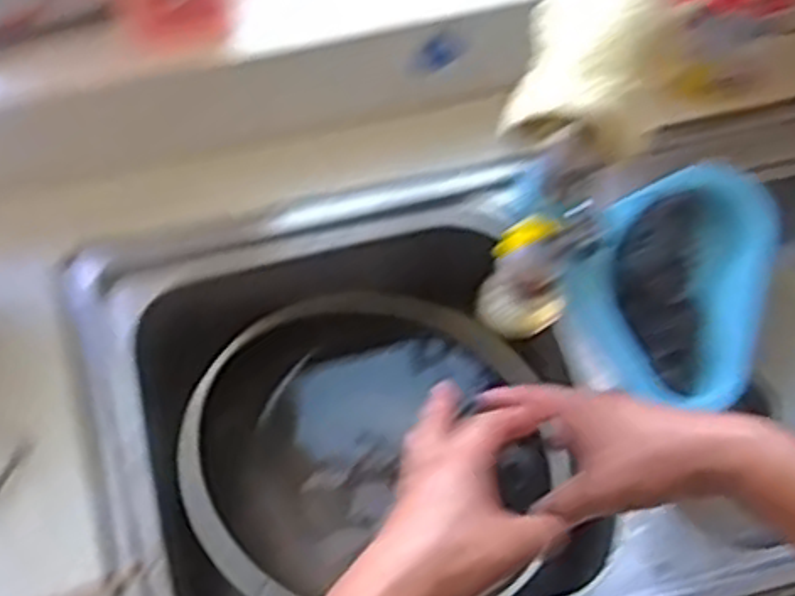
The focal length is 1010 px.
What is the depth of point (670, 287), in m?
0.839
